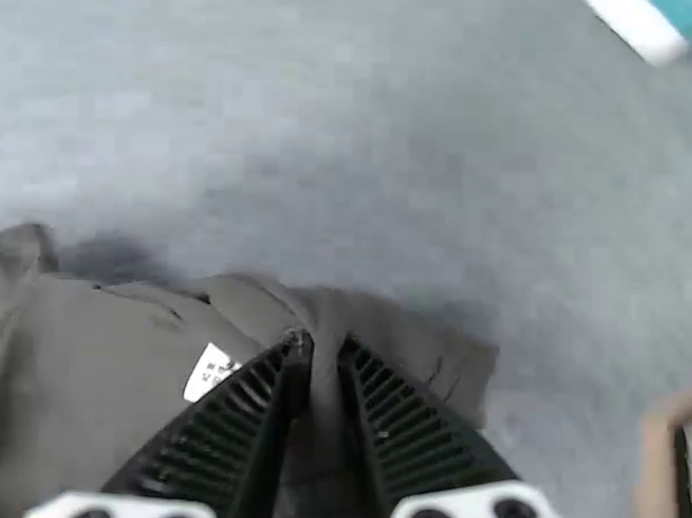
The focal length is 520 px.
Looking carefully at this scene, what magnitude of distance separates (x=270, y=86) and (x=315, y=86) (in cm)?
2.3

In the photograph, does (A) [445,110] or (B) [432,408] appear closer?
(B) [432,408]

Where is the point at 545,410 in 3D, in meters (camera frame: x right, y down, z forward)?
(0.096, 0.073, 0.254)

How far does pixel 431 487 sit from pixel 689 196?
24.4 cm

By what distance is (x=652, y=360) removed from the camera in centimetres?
25.4

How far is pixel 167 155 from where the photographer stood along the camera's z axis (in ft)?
0.89

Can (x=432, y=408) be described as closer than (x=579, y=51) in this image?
Yes

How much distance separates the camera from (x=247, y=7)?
0.28 meters

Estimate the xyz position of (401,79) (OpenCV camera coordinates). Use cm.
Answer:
(2.8, -9.2, 26.9)

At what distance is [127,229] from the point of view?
0.882 ft

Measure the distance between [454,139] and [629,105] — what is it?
0.287 ft

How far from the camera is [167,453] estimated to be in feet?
0.29

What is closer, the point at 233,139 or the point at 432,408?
the point at 432,408

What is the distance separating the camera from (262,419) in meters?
0.10

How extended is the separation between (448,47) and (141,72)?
160 mm

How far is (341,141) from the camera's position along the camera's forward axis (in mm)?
268

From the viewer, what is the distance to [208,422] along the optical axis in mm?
95

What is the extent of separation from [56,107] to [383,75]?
0.565 ft

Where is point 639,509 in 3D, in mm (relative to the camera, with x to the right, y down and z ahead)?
(140, 119, 251)

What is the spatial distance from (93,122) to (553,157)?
0.24 metres

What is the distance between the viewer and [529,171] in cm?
26.2
